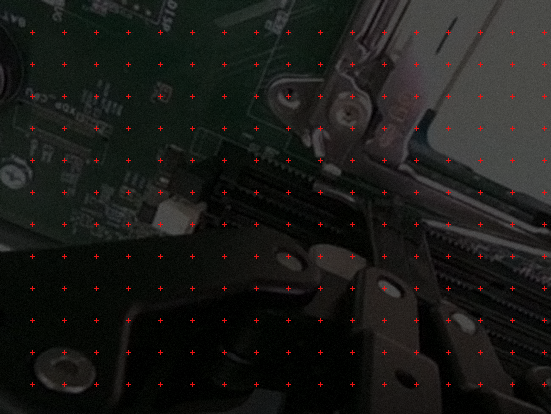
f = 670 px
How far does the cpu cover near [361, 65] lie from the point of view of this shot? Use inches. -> 5.4
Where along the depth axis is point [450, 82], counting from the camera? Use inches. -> 5.2
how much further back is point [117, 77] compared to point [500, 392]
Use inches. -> 1.8
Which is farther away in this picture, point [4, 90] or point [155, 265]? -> point [4, 90]
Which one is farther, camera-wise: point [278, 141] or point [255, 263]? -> point [278, 141]
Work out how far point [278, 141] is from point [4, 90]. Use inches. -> 2.4
